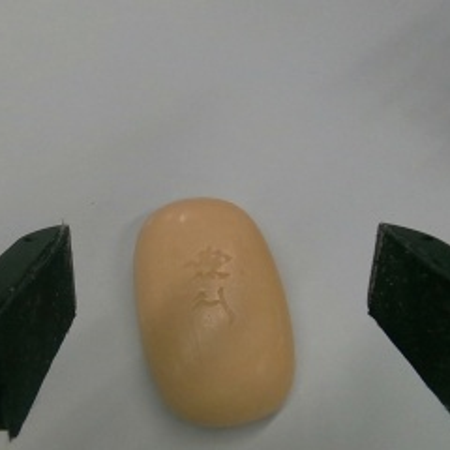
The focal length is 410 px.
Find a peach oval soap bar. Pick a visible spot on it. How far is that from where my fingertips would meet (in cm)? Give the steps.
Where the fingertips would meet: at (214, 252), depth ≈ 11.4 cm
Peach oval soap bar: at (214, 310), depth ≈ 14.5 cm
Forward = object depth - fingertip depth = 14.5 - 11.4 = 3.1 cm
Right of the fingertips ≈ 0.3 cm
Down from the fingertips ≈ 2.3 cm
Distance = sqrt(forward^2 + right^2 + down^2) = sqrt(3.1^2 + 0.3^2 + 2.3^2) = 3.9 cm
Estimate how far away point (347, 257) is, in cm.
18.6
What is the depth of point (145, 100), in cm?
23.6
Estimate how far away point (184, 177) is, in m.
0.208
